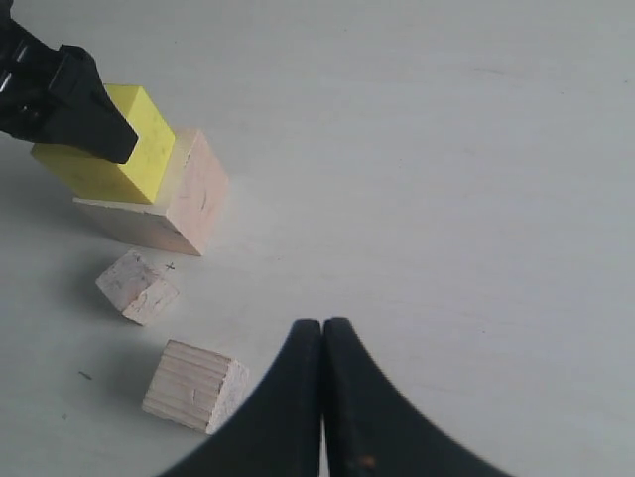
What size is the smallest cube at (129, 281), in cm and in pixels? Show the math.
Real span ≈ 5.2 cm
Edges: (113, 265), (159, 311)
Span in the image = √((159 − 113)² + (311 − 265)²) = 65 px
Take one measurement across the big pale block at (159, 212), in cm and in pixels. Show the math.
Real span ≈ 10.7 cm
Edges: (119, 239), (223, 170)
Span in the image = √((223 − 119)² + (239 − 170)²) = 125 px
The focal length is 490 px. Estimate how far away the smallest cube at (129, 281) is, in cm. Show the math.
Distance from the camera = focal length × real span ÷ span in the image = 490 × 5.2 ÷ 65 = 39.2 cm
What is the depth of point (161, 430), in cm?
37.0
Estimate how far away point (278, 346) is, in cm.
38.6
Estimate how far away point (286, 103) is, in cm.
48.9
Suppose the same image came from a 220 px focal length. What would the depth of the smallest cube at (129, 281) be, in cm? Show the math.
Distance from the camera = focal length × real span ÷ span in the image = 220 × 5.2 ÷ 65 = 17.6 cm
